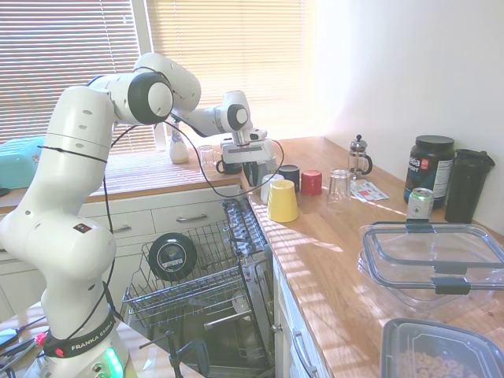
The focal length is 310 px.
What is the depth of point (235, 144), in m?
1.125
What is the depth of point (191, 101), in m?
0.789
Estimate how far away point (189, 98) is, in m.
0.776
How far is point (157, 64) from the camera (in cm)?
68.3
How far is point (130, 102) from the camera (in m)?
0.599
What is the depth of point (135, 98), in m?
0.593
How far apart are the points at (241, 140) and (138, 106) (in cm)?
51.5
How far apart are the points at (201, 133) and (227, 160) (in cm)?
17.4
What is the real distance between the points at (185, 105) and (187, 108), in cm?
1.6
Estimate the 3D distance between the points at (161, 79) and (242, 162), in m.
0.561
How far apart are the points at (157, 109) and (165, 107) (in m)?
0.021
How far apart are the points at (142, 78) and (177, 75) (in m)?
0.140
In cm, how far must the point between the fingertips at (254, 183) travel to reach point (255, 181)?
1.9
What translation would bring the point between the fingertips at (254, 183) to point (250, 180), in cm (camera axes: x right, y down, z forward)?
-1.5, -1.2, -1.2
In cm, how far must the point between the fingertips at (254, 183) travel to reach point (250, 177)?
3.4
